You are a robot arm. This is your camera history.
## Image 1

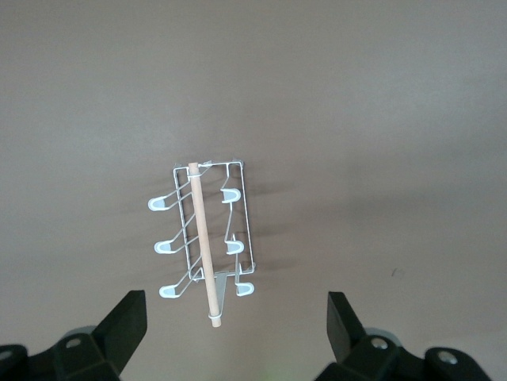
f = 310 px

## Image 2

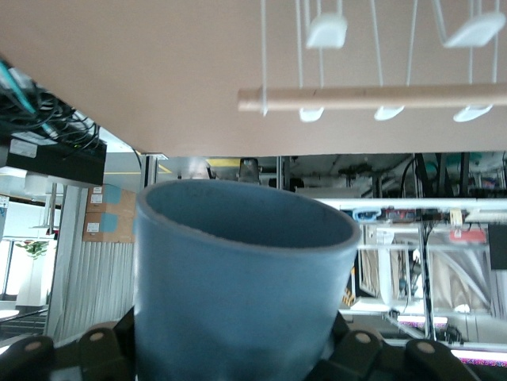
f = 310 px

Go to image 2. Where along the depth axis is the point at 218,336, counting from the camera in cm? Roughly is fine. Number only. 8
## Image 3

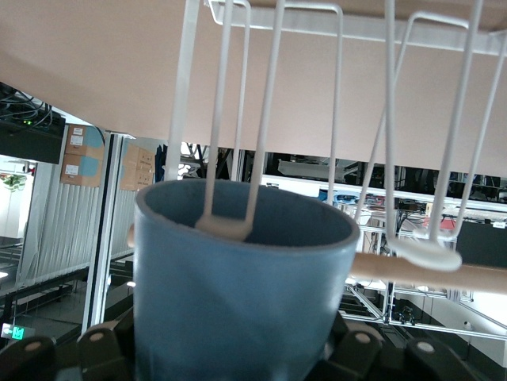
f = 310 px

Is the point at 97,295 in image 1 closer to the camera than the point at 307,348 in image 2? No.
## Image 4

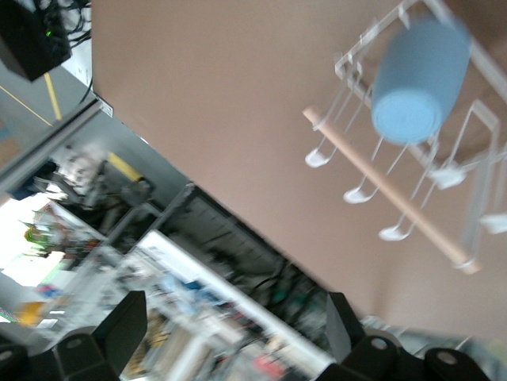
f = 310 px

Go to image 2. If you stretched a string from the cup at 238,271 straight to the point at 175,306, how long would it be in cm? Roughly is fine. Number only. 2
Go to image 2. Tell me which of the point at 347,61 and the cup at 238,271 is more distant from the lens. point at 347,61
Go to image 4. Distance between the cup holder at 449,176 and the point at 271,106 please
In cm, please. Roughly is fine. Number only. 34
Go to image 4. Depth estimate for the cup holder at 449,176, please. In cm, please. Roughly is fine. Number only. 27
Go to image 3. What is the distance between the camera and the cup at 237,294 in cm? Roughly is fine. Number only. 8
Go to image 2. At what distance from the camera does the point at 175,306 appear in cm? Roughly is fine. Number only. 8
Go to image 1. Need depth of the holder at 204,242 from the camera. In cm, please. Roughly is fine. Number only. 44
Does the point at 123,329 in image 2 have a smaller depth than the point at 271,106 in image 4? Yes.
